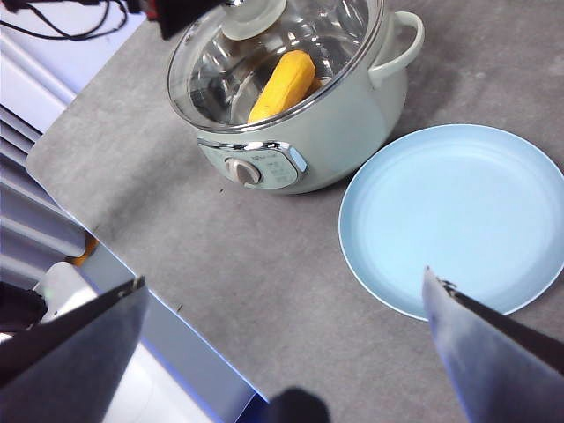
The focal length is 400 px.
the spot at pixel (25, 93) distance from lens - 50.7 inches
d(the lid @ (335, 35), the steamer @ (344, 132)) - 6.4 inches
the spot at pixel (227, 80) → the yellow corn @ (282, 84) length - 3.4 inches
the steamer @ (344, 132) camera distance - 15.0 inches
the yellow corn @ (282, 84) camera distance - 17.5 inches
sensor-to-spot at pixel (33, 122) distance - 52.8 inches
